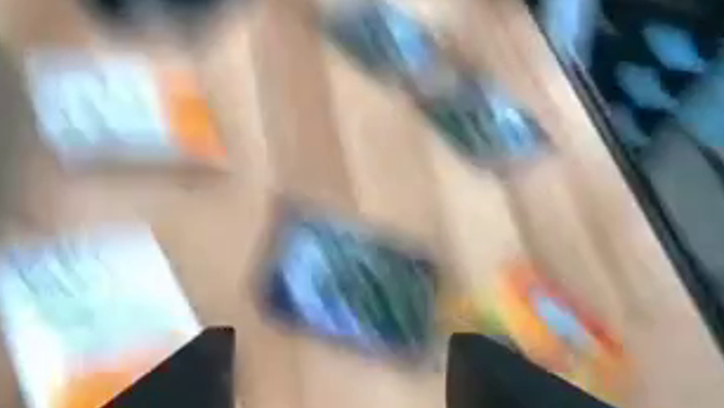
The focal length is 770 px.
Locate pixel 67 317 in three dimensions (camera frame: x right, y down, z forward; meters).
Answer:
(-0.108, 0.041, 0.268)

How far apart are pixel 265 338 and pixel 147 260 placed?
2.25 inches

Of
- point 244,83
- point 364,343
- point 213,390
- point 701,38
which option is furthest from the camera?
point 701,38

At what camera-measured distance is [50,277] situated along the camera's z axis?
0.278 m

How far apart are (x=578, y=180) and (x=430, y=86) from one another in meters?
0.106

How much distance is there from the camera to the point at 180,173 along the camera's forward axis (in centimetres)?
34.7

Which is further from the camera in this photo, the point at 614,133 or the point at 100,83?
the point at 614,133

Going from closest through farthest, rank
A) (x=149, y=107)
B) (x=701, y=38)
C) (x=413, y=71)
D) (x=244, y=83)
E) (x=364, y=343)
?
1. (x=364, y=343)
2. (x=149, y=107)
3. (x=244, y=83)
4. (x=413, y=71)
5. (x=701, y=38)

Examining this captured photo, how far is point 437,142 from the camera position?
44.2cm

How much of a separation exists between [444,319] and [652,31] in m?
0.498

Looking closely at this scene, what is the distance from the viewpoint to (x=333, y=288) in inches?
12.82

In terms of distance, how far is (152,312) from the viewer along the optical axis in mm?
283

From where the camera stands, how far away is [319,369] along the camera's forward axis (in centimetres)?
29.6

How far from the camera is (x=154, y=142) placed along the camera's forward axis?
1.141 feet

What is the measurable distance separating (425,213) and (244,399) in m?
0.154

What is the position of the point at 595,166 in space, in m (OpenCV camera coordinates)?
(0.143, -0.023, 0.490)

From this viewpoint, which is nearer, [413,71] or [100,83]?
[100,83]

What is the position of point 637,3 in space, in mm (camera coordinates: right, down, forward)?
(242, -177, 711)

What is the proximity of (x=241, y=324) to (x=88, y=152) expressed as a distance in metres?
0.110

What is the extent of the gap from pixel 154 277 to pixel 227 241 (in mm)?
41

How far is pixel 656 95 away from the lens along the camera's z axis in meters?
0.775

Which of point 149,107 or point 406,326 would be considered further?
point 149,107

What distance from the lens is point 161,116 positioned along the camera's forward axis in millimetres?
365
